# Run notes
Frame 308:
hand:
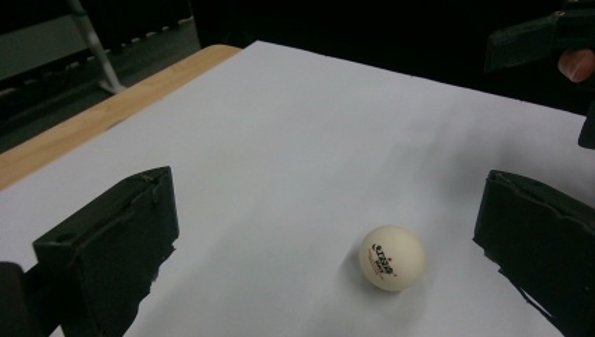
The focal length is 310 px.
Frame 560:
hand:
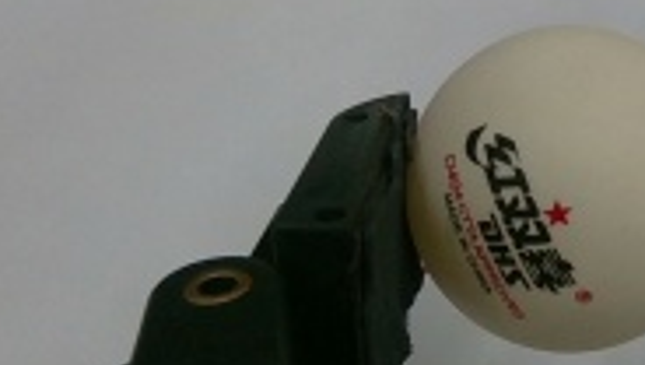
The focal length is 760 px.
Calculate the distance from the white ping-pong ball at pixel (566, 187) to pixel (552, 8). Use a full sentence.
The Euclidean distance from the white ping-pong ball at pixel (566, 187) to pixel (552, 8) measures 17.6 centimetres.
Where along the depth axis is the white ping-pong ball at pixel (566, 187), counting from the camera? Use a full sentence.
Relative to the camera, the white ping-pong ball at pixel (566, 187) sits at a depth of 6.7 centimetres.
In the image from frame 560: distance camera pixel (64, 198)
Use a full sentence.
From the lens, pixel (64, 198) is about 21.0 centimetres away.
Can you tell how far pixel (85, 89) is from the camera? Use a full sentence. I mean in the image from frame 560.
From the lens, pixel (85, 89) is about 23.0 centimetres away.
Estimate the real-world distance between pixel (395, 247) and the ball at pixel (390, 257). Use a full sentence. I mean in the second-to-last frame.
Going straight from pixel (395, 247) to the ball at pixel (390, 257) covers 0.6 centimetres.
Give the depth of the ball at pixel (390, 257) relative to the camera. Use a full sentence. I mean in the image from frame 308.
The camera sees the ball at pixel (390, 257) at a depth of 17.5 centimetres.
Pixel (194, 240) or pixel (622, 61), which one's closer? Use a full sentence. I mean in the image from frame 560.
Of pixel (622, 61) and pixel (194, 240), the camera is closer to pixel (622, 61).
